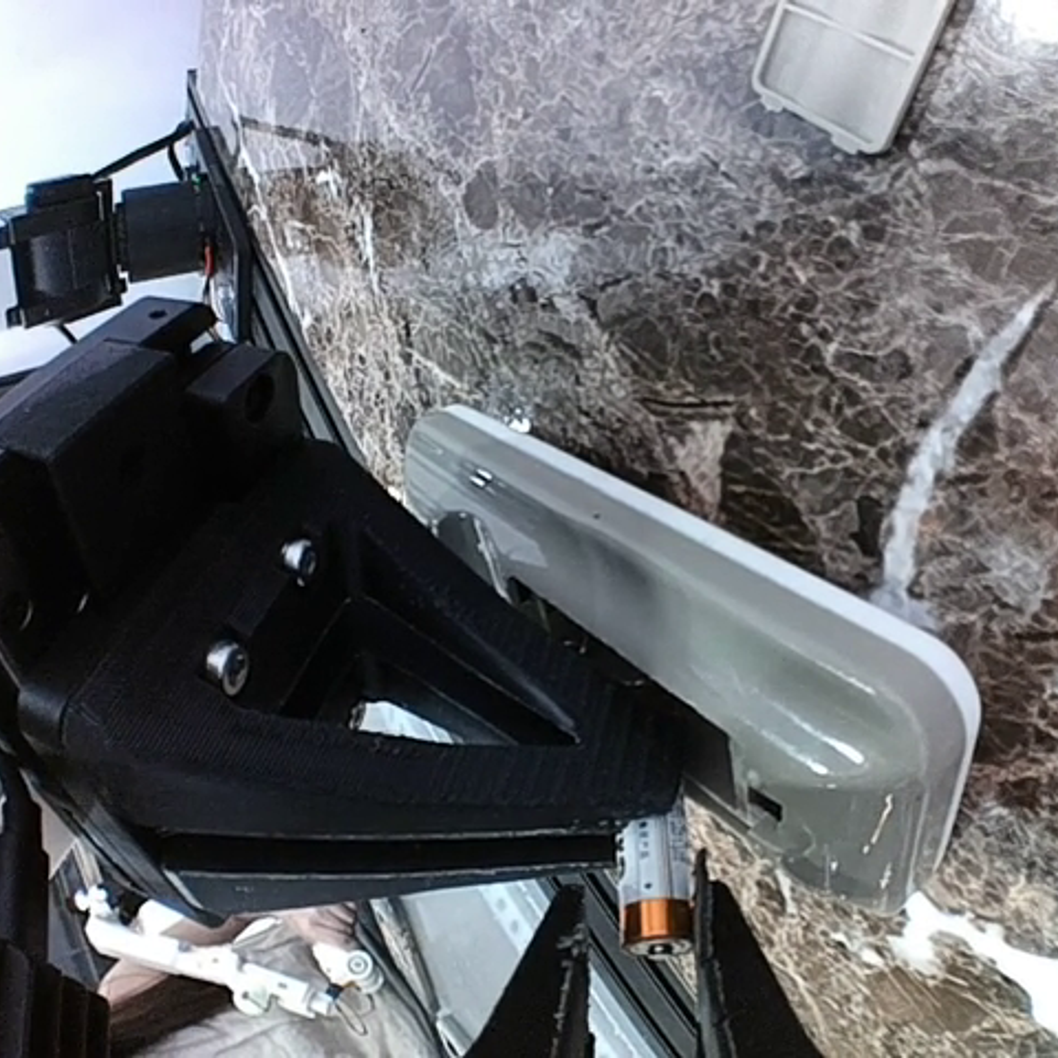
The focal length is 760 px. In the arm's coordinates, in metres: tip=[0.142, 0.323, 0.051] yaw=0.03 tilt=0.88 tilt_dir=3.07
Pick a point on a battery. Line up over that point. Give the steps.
Battery: at (655, 860)
Where the gripper would land: (832, 785)
Offset right in the picture ≈ -0.001 m
Offset up in the picture ≈ 0.008 m (measured in the arm's xy plane; from this camera angle, the point appears below the landing spot)
Picture right, in the arm's axes = (cos(yaw), sin(yaw)) = (cos(0.03), sin(0.03)) = (1.000, 0.030)
Picture up, in the arm's axes = (-sin(yaw), cos(yaw)) = (-0.030, 1.000)
Move = offset right × picture right + offset up × picture up = -0.001 × (1.000, 0.030) + 0.008 × (-0.030, 1.000) = (-0.001, 0.008) m
Goal = tip + move = (0.142, 0.323) + (-0.001, 0.008) = (0.141, 0.331) m
Distance to move = √((-0.001)² + 0.008²) = 0.008 m
Lined up to begin with (within 0.02 m)? 0.008 < 0.02, so yes
